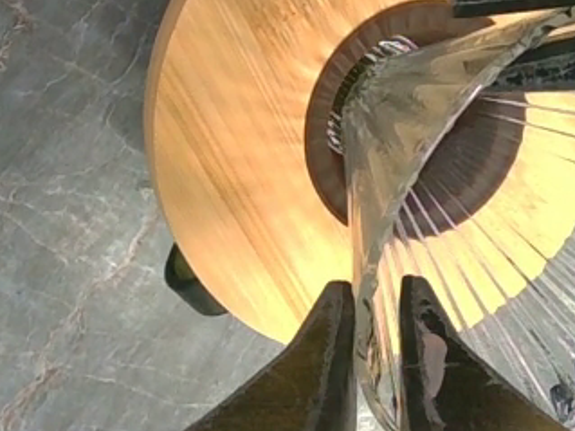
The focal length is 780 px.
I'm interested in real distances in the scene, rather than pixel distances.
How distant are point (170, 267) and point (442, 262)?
0.116 m

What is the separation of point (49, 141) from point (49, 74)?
20 millimetres

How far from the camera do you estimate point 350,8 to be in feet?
0.545

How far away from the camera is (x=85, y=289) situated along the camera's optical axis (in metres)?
0.268

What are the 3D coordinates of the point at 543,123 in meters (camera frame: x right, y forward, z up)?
(0.062, 0.181, 0.022)

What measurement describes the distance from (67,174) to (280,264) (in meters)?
0.101

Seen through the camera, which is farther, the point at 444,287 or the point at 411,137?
the point at 444,287

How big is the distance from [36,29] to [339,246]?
116 millimetres

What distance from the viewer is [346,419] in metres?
0.082

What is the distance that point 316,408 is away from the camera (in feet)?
0.279

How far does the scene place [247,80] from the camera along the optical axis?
0.543 feet

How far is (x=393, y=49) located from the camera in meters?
0.169

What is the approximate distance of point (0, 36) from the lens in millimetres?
231

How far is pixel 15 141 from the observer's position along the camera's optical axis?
243 millimetres

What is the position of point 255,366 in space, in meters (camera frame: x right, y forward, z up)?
(-0.011, 0.302, -0.057)

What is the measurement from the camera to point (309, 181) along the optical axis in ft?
0.573

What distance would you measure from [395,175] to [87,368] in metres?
0.185

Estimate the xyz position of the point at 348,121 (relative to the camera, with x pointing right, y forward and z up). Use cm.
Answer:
(1.3, 16.5, 2.0)

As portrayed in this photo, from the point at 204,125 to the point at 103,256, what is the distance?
0.370ft
